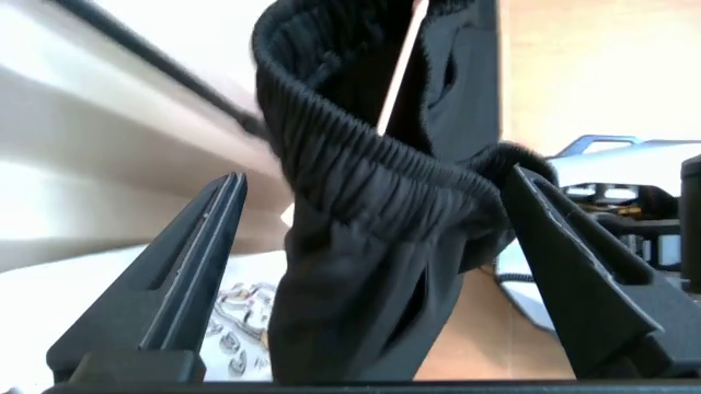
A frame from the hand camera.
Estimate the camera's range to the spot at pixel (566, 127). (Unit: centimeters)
About 119.7 centimeters
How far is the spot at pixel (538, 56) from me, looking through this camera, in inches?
About 49.7 inches
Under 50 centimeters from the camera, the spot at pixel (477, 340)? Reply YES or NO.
NO
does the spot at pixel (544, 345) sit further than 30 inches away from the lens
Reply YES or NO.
YES
